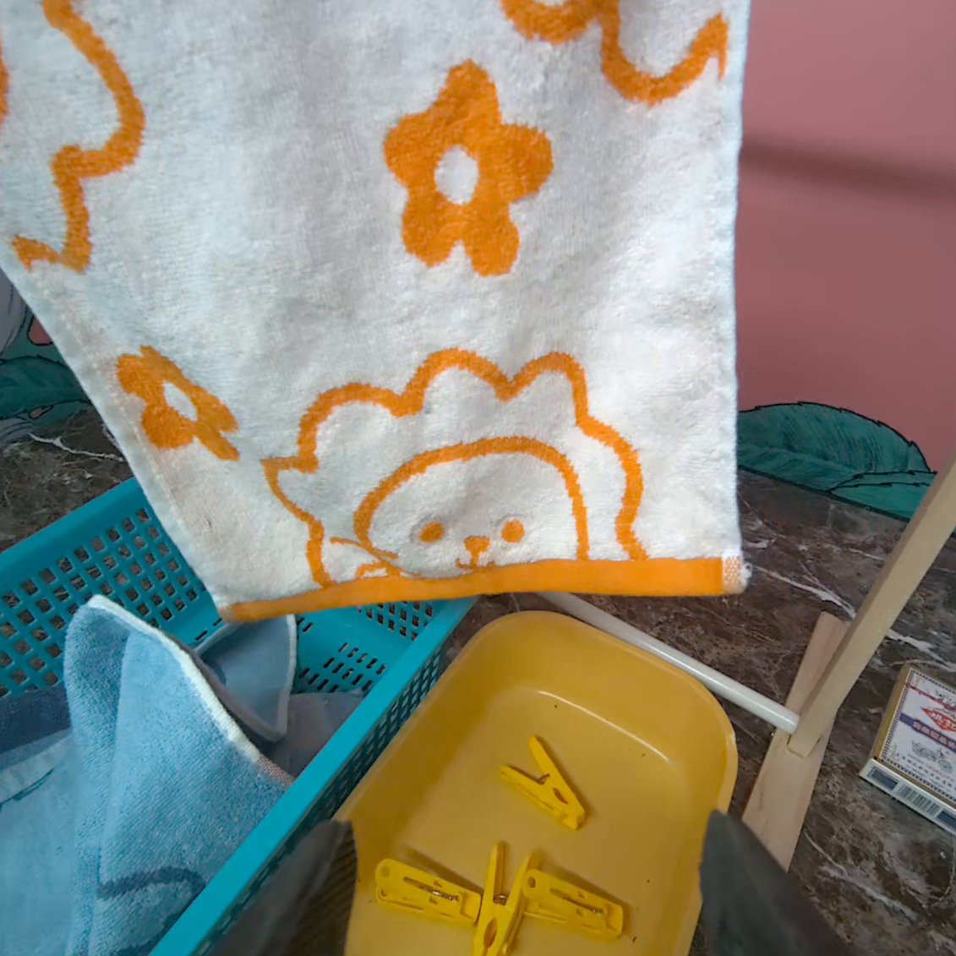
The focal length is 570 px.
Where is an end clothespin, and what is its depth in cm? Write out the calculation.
Pixel: (417, 893)
Endpoints: (375, 877), (478, 915)
Size in the image = √((478 - 375)² + (915 - 877)²) = 110 px
True size ≈ 5.6 cm
Distance from the camera = focal length · true size / size in the image = 570 · 5.6 / 110 = 29.0 cm
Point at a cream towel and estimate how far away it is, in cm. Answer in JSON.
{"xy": [355, 234], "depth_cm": 19.7}
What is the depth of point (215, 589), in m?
0.238
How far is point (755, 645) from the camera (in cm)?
43.3
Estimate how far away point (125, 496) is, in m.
0.381
